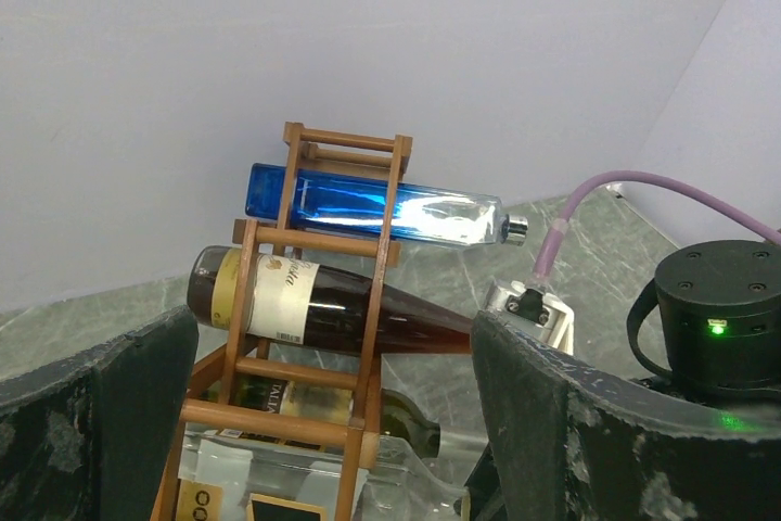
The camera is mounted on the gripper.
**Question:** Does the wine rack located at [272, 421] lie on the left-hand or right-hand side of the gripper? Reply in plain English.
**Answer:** Horizontally, the wine rack located at [272, 421] is offset from the gripper to the left.

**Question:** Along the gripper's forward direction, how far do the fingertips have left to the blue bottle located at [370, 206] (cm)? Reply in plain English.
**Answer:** The forward distance from the fingertips along the gripper's axis to the blue bottle located at [370, 206] is 28.6 centimetres.

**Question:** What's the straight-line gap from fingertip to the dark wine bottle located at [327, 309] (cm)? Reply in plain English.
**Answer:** Straight-line range from the fingertips to the dark wine bottle located at [327, 309]: 24.0 centimetres.

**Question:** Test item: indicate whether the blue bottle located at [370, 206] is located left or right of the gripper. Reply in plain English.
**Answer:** In the photo, the blue bottle located at [370, 206] is found to the right of the gripper.

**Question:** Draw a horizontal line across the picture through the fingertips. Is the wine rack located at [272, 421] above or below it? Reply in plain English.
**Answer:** The wine rack located at [272, 421] appears below the fingertips in the picture.

